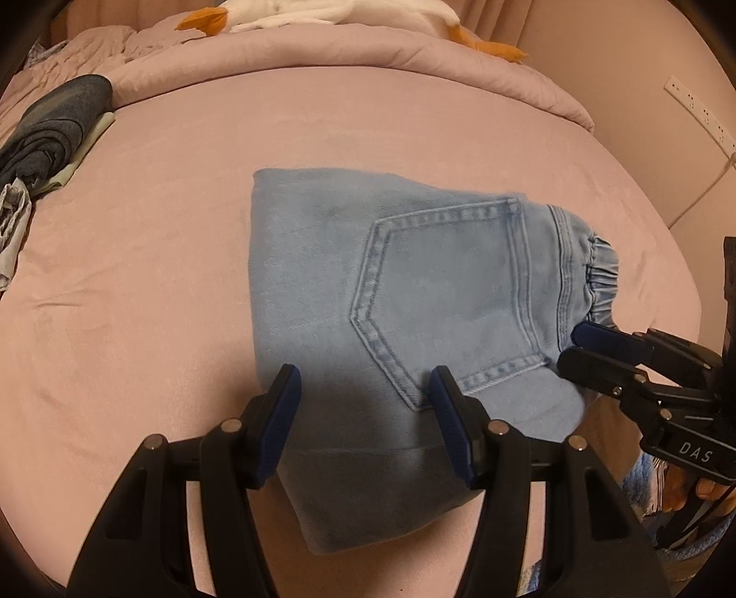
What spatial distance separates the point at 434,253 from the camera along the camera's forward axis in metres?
0.134

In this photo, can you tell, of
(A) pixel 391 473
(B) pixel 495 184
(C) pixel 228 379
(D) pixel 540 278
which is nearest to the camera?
(A) pixel 391 473

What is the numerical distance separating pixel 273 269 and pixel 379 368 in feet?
0.221

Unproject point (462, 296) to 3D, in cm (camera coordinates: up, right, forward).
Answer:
(0.2, 4.6, 13.4)

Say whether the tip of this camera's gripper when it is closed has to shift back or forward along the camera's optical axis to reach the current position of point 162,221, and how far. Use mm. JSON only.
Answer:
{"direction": "forward", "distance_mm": 25}

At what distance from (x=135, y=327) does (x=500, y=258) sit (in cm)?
20.6

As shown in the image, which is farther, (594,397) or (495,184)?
(495,184)

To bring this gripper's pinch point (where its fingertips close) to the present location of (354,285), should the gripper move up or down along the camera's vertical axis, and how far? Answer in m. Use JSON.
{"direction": "up", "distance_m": 0.041}

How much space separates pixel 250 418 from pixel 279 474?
0.128ft

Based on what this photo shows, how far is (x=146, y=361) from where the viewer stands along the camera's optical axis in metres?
0.111

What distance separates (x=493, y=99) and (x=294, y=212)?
0.528 m

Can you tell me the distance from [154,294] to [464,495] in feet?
0.626

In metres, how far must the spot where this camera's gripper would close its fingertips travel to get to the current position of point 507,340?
0.072

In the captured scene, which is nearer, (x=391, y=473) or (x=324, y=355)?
(x=391, y=473)

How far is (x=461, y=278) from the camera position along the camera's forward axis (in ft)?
0.443

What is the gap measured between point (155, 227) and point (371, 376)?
17.8 cm

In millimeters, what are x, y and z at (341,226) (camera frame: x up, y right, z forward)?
(36, -14, 133)

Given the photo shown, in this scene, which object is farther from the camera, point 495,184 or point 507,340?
point 495,184

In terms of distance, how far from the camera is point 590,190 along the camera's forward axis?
302mm

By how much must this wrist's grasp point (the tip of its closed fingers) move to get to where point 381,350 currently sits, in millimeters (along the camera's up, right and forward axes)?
(13, 5, -10)

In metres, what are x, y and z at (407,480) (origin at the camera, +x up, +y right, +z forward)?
(-0.073, 0.015, 0.095)

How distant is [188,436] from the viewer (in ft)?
0.325

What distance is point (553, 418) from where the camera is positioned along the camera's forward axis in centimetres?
11.0

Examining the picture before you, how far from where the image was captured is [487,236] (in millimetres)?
136

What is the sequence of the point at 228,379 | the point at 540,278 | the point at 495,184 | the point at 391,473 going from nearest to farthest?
the point at 391,473 → the point at 228,379 → the point at 540,278 → the point at 495,184

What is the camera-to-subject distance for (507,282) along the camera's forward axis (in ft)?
0.451

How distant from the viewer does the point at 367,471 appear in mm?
97
